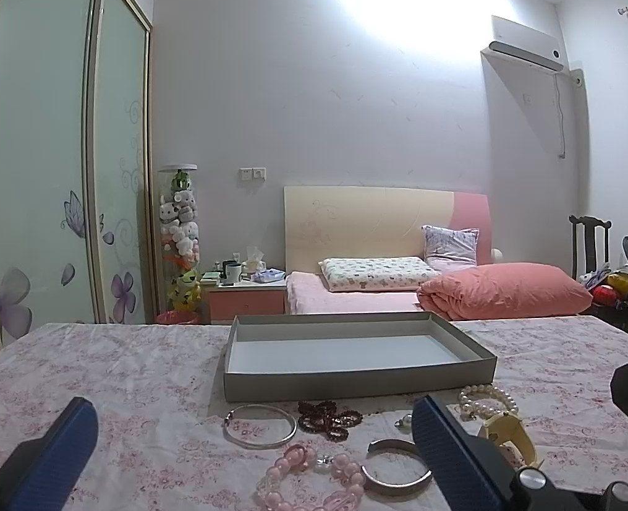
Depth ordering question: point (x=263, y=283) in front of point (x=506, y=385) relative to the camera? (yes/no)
No.

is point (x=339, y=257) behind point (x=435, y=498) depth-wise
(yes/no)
Yes.

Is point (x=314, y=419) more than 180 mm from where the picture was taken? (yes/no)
Yes.

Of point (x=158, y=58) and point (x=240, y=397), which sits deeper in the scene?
Point (x=158, y=58).

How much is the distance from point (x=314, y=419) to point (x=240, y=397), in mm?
85 mm.

